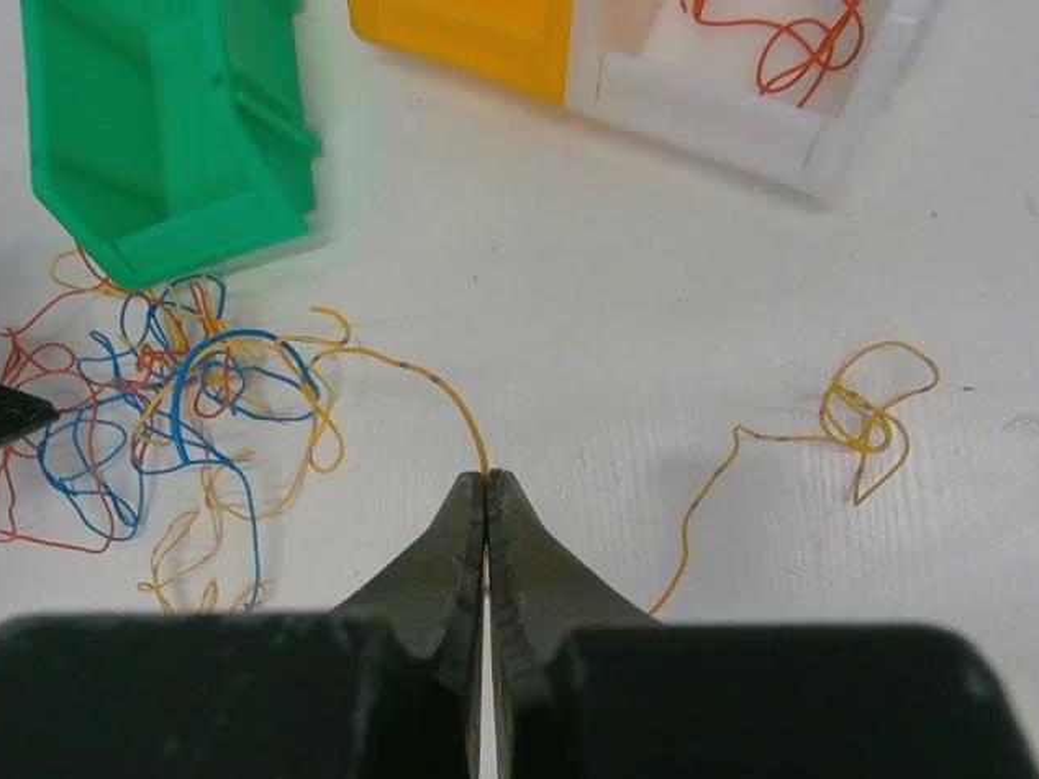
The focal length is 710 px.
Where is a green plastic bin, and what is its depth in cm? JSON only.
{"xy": [171, 138], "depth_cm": 42.2}
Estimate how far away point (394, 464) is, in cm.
35.4
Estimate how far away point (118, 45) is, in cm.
40.7
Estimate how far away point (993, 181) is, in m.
0.275
